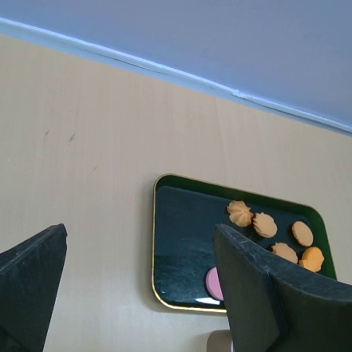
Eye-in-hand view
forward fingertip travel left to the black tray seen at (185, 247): 131 mm
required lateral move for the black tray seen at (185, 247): right
